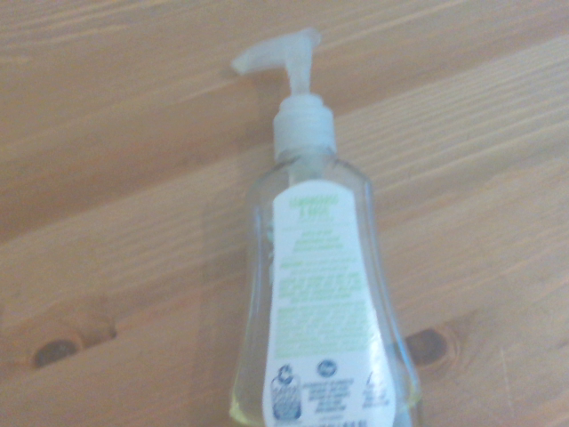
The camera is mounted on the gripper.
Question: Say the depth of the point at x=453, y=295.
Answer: 24.2 centimeters.

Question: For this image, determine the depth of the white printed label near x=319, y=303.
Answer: 18.9 centimeters.

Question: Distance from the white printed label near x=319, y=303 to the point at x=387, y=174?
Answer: 9.2 centimeters.

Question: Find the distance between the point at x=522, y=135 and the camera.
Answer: 26.2 centimeters.

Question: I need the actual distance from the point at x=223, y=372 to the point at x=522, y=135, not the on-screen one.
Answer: 17.9 centimeters.

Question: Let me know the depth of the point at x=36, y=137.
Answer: 25.9 centimeters.

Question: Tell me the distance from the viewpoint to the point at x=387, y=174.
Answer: 25.6 centimeters.

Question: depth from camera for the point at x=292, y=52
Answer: 26.8 centimeters.

